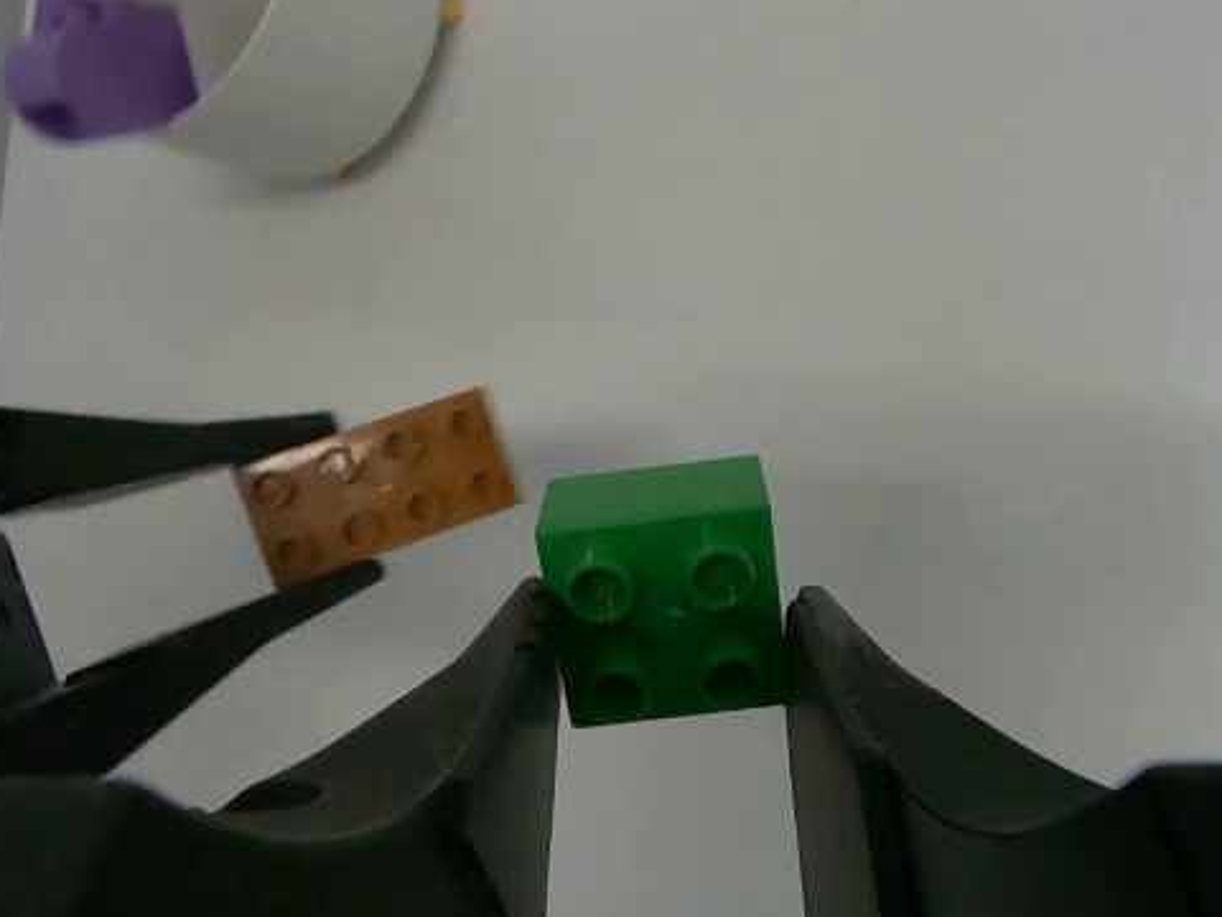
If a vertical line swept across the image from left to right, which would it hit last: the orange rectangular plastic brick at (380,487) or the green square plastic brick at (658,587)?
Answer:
The green square plastic brick
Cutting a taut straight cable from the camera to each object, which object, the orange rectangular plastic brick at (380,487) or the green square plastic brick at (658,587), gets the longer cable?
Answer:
The orange rectangular plastic brick
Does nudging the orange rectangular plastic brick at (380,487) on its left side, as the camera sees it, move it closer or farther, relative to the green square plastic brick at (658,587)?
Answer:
Closer
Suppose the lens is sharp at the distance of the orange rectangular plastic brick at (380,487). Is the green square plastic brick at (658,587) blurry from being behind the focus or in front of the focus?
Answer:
In front of the focus
